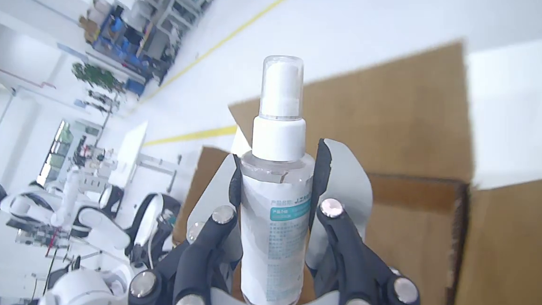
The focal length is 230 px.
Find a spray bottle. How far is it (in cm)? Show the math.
Pixel: (276, 171)
Opposite edges: (241, 182), (311, 182)
Size in pixels = 311 - 241 = 70 px
True size ≈ 3.4 cm
Distance = focal length * true size / size in pixels = 230 * 3.4 / 70 = 11.2 cm
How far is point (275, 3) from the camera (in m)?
2.289
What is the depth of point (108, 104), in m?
5.811
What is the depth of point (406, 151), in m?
0.213
